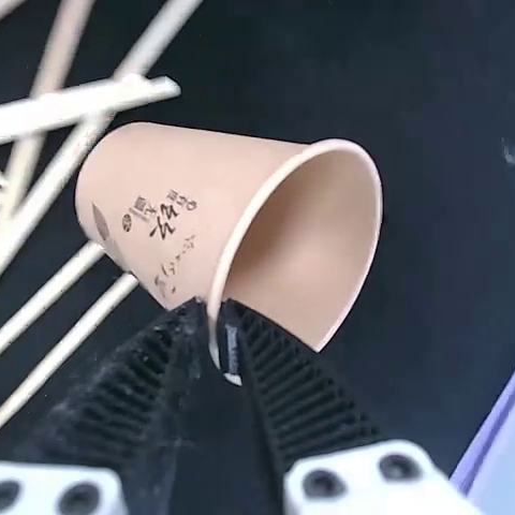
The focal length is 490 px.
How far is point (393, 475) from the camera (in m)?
0.079
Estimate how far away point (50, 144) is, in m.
0.215
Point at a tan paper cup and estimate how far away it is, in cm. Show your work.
Location: (305, 252)
Endpoints: (78, 176), (372, 256)
Span in the image = sqrt((372 - 78)^2 + (256 - 176)^2) = 305 px
Actual span ≈ 12.8 cm
Depth = focal length * actual span / span in the image = 490 * 12.8 / 305 = 20.6 cm
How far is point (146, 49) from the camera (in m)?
0.222
